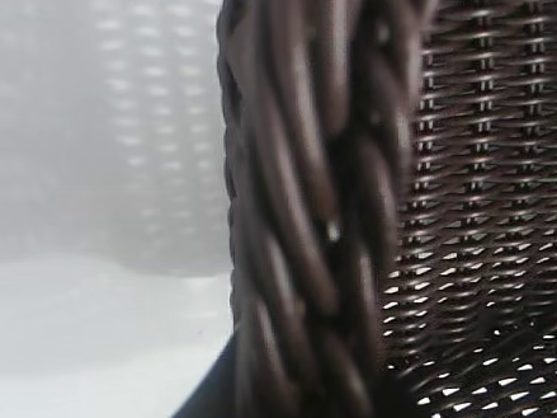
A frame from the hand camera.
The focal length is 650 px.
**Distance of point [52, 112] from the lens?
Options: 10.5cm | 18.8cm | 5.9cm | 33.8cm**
18.8cm

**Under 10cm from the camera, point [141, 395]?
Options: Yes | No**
No

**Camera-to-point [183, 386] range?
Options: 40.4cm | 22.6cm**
22.6cm

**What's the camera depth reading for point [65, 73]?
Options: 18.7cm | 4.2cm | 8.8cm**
18.7cm

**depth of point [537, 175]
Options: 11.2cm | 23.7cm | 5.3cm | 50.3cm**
23.7cm

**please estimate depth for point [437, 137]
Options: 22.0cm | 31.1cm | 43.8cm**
22.0cm

